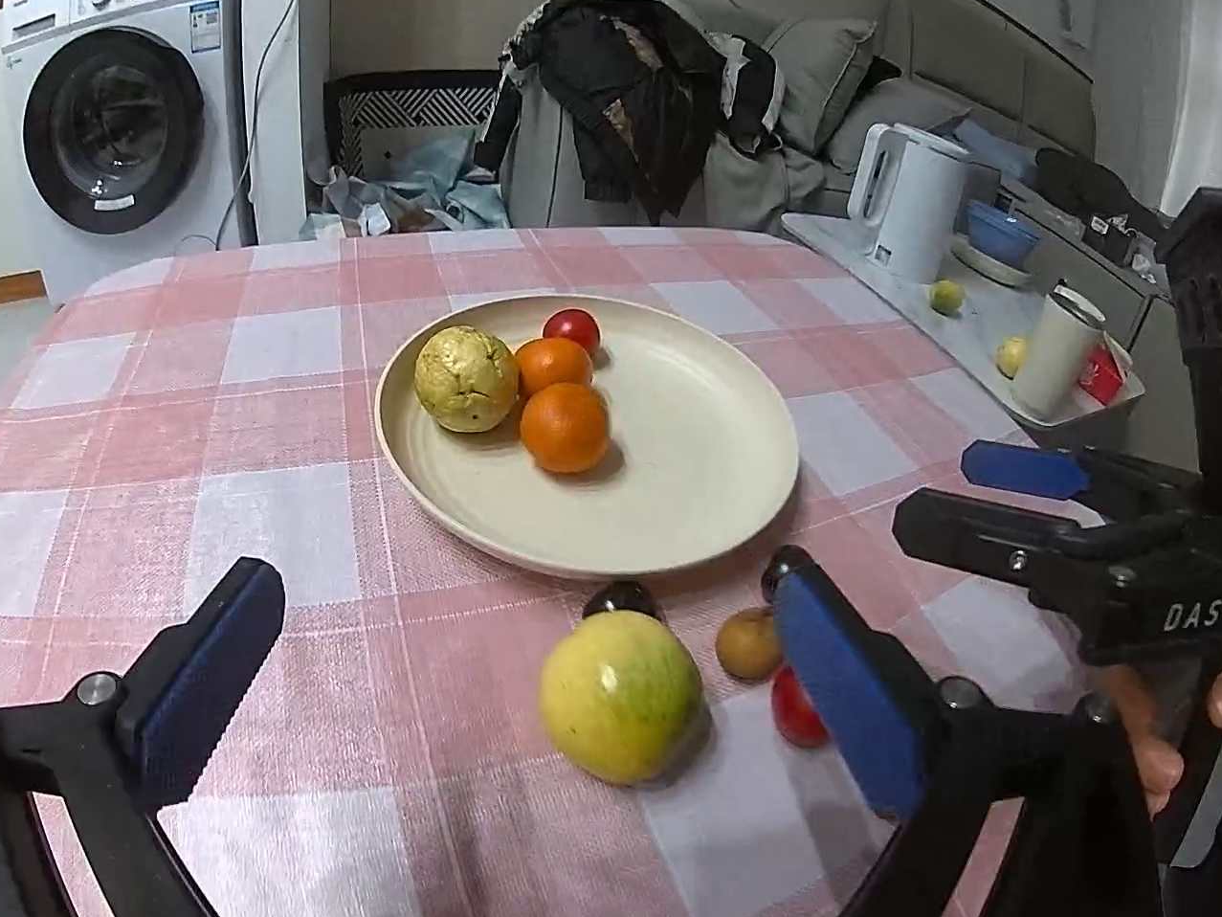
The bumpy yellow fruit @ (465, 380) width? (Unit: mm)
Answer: 47 millimeters
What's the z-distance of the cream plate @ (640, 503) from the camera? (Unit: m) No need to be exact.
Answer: 0.25 meters
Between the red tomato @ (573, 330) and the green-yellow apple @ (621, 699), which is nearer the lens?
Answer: the green-yellow apple
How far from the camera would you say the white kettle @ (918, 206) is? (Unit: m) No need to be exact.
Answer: 0.68 meters
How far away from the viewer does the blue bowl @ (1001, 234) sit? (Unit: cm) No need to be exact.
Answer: 79 centimeters
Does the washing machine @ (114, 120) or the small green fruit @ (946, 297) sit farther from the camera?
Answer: the washing machine
